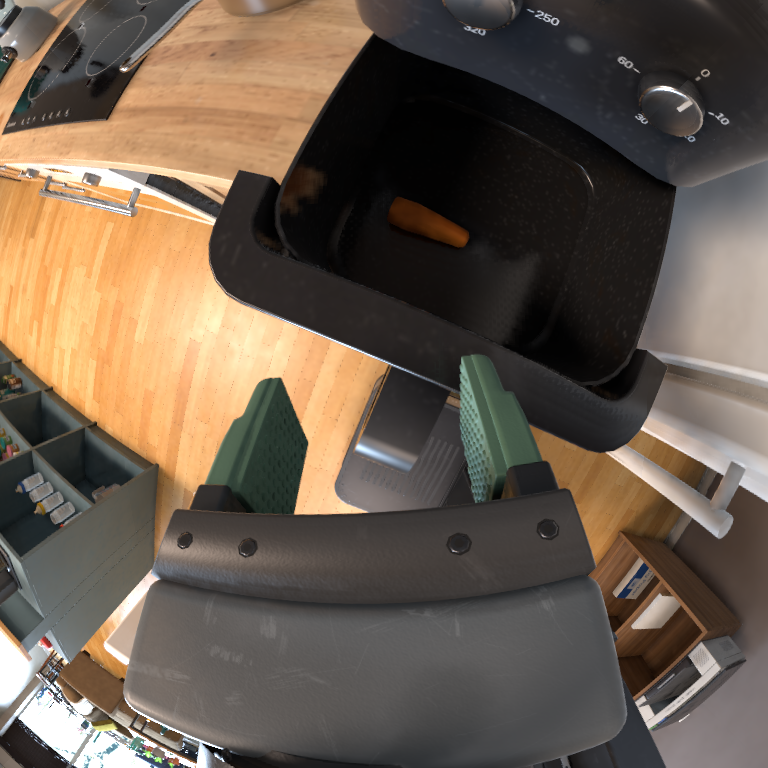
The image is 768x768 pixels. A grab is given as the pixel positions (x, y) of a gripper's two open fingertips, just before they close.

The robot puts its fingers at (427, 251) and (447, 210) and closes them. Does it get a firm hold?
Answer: Yes

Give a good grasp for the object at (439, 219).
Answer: [[420, 249], [437, 203]]

